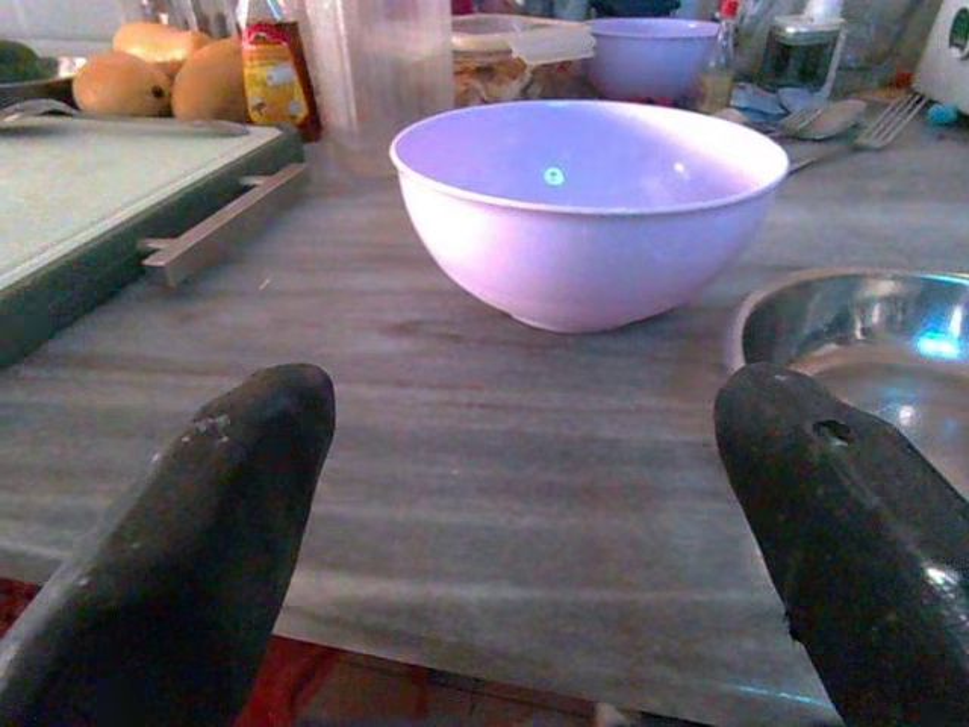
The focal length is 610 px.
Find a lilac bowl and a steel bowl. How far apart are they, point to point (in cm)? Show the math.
Lilac bowl: at (589, 212), depth ≈ 16.5 cm
Steel bowl: at (863, 326), depth ≈ 20.7 cm
Offset in the image plane ≈ 10.4 cm
Depth offset = 20.7 - 16.5 = 4.2 cm
Straight-line distance = √(offset in the image plane² + depth offset²) = √(10.4² + 4.2²) = 11.2 cm
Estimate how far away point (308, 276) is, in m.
0.27
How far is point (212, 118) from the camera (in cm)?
44.4
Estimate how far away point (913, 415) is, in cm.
18.7
